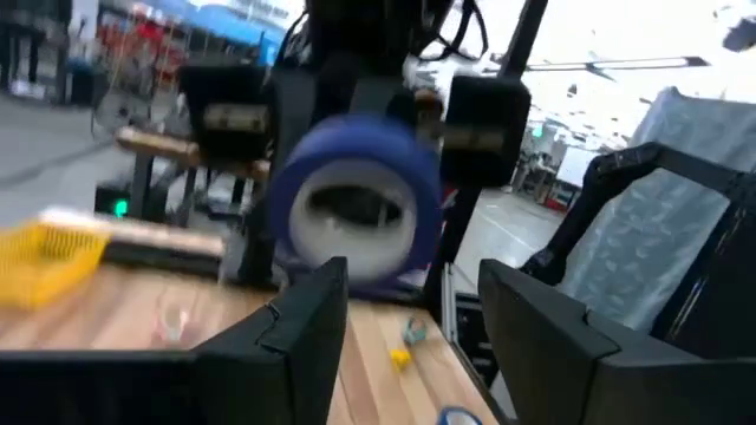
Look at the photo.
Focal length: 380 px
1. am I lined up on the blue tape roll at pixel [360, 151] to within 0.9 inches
Nope.
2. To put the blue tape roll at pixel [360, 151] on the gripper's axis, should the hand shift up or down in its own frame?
To aim directly at the blue tape roll at pixel [360, 151], the end effector must shift, in its own frame, up.
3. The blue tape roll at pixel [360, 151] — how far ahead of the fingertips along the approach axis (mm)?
The blue tape roll at pixel [360, 151] lies ahead of the gripper tips, along the gripper axis, by 29 millimeters.
